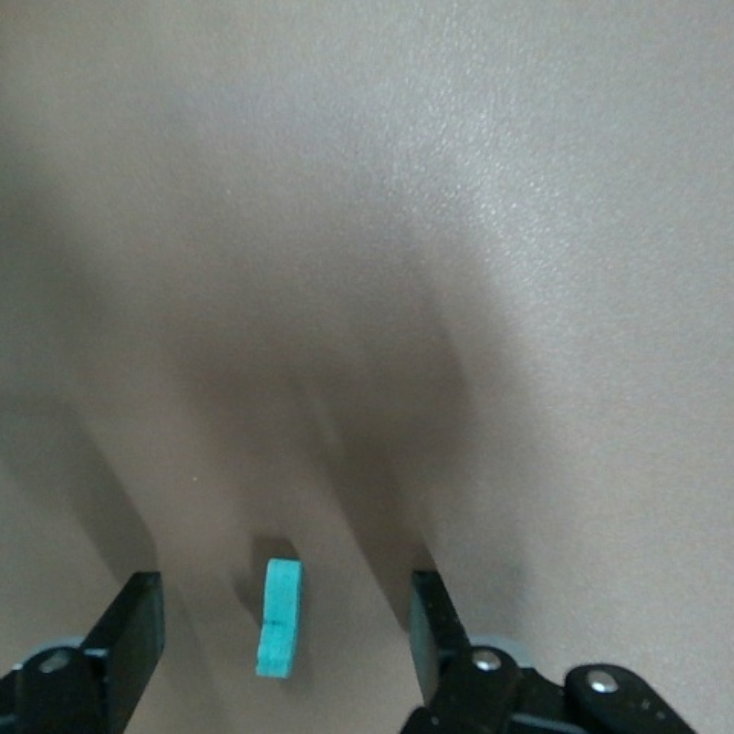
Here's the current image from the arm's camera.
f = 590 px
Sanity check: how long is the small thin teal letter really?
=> about 0.029 meters
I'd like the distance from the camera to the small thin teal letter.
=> about 0.146 meters
